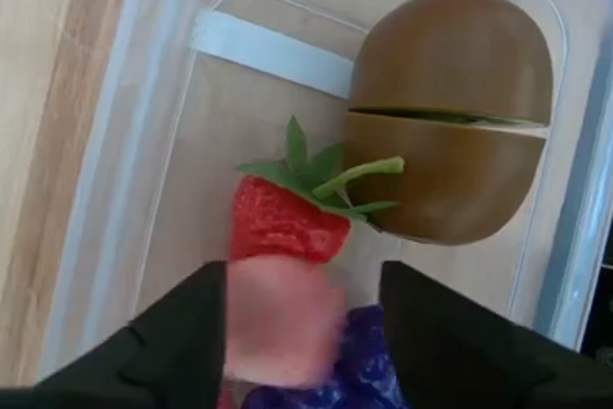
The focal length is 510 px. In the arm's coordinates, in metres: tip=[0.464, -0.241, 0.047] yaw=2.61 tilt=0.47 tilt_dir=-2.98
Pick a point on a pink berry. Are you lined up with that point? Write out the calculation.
Pink berry: at (281, 323)
Spot straight below the gripper: (289, 277)
Error right in the image ≈ -0.003 m
Error up in the image ≈ -0.011 m
Image right, in the arm's axes = (cos(yaw), sin(yaw)) = (cos(2.61), sin(2.61)) = (-0.862, 0.507)
Image up, in the arm's axes = (-sin(yaw), cos(yaw)) = (-0.507, -0.862)
Move = error right * image right + error up * image up = -0.003 * (-0.862, 0.507) + (-0.011) * (-0.507, -0.862) = (0.008, 0.008) m
Target = tip + move = (0.464, -0.241) + (0.008, 0.008) = (0.472, -0.233) m
Length of the move = sqrt(0.008^2 + 0.008^2) = 0.011 m
Lined up (within 0.02 m)? 0.011 < 0.02, so yes
